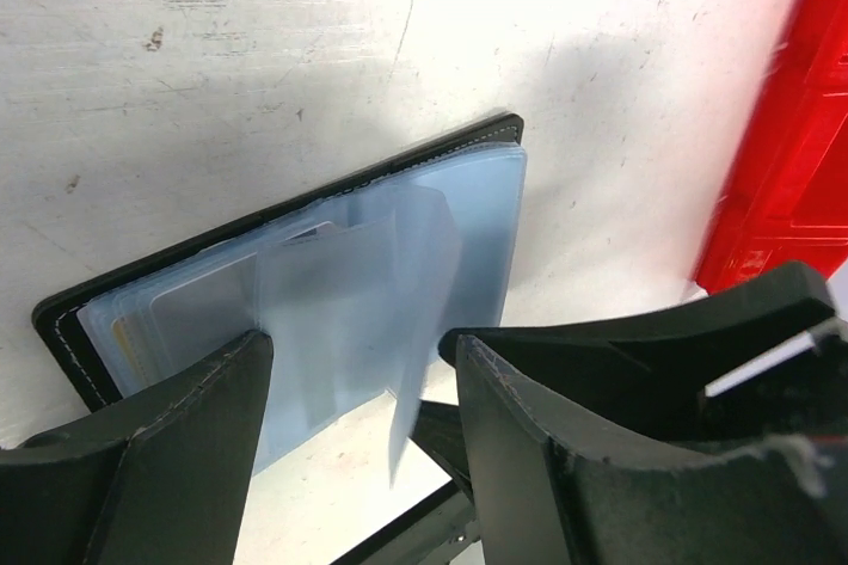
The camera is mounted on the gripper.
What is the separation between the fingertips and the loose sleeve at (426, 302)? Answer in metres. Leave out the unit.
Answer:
0.050
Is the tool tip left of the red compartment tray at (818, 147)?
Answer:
Yes.
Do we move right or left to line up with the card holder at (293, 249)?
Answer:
left
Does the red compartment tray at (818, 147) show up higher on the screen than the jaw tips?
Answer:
Yes.
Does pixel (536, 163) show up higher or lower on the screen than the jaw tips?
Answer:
Higher.
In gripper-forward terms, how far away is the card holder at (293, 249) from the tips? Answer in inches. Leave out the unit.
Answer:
0.7
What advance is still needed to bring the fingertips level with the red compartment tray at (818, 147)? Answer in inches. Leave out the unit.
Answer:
7.6
